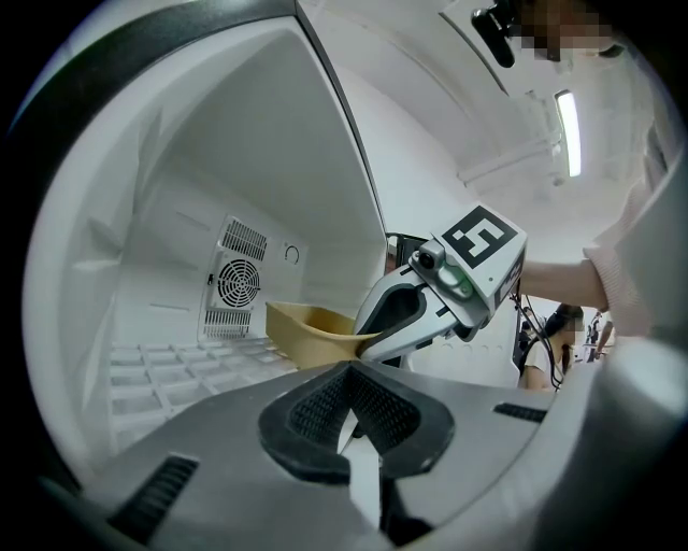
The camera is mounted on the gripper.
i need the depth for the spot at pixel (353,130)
0.125 metres.

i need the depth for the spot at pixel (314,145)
0.136 metres.

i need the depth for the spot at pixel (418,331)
0.139 metres.

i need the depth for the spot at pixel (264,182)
0.196 metres.

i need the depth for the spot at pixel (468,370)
0.304 metres.

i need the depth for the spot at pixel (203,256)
0.190 metres.

